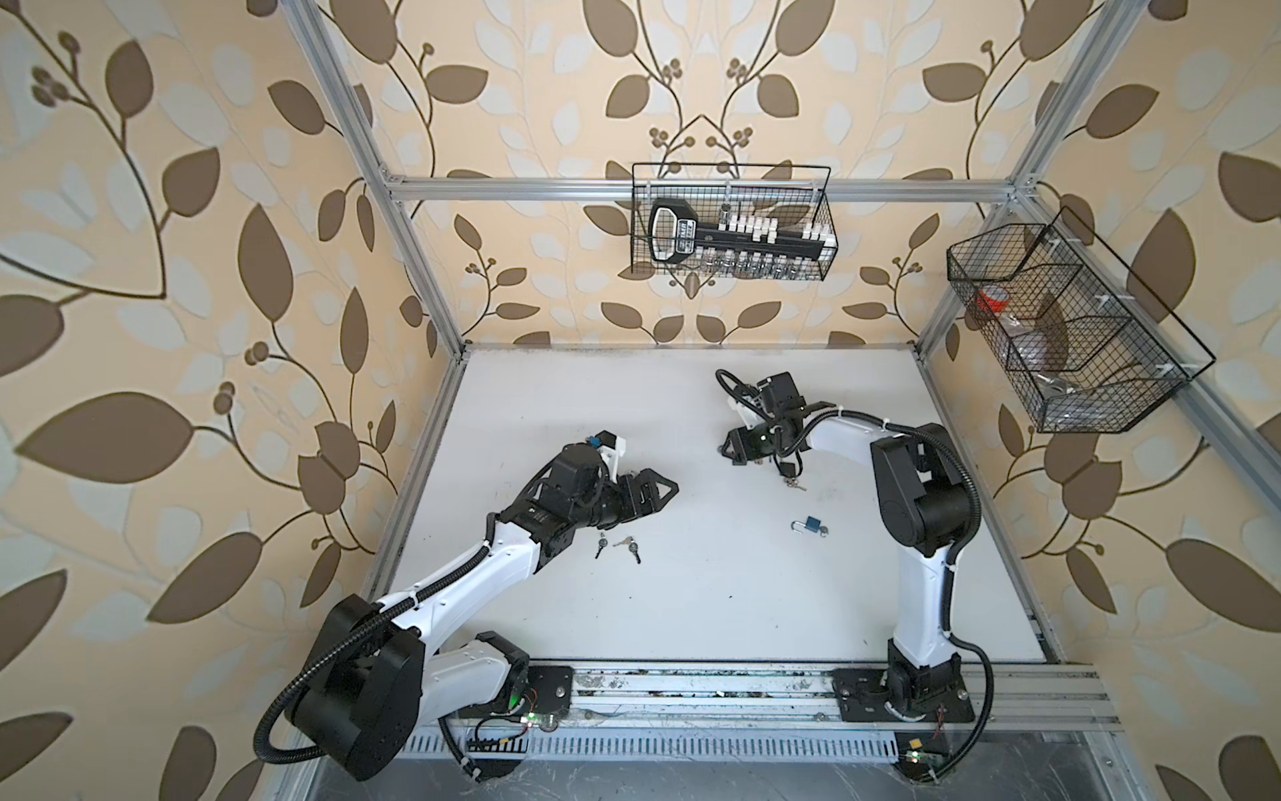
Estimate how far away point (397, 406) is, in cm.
101.6
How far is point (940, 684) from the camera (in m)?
0.653
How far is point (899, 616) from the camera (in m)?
0.654
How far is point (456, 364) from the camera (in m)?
1.248
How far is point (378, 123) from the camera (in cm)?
87.0
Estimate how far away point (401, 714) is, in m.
0.423
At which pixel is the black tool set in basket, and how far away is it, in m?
(676, 233), 0.859 m
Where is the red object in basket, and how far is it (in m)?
(993, 298), 0.898 m
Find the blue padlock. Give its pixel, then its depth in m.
(809, 525), 0.927 m
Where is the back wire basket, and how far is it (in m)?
(726, 221), 0.835 m
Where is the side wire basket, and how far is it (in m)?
(1087, 349), 0.743 m
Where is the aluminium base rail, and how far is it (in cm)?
(623, 710), 74.3 cm
